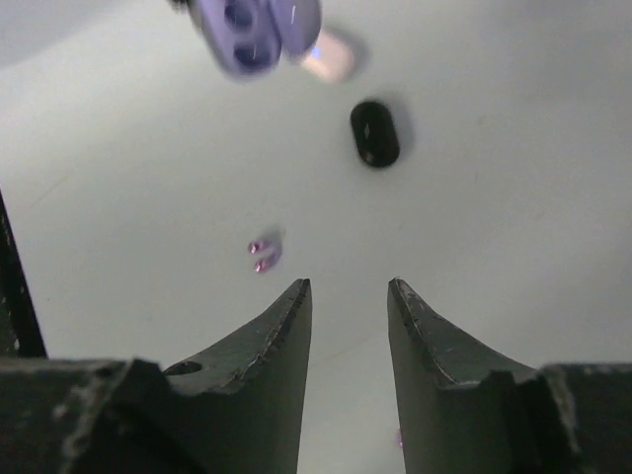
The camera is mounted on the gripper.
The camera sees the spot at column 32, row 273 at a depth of four hundred twenty millimetres.
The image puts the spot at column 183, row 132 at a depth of four hundred twenty-five millimetres.
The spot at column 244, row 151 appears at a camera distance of four hundred fifteen millimetres.
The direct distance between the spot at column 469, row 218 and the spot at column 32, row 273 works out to four hundred thirteen millimetres.
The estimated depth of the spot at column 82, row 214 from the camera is four hundred twenty-four millimetres.
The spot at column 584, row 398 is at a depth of thirty-one millimetres.
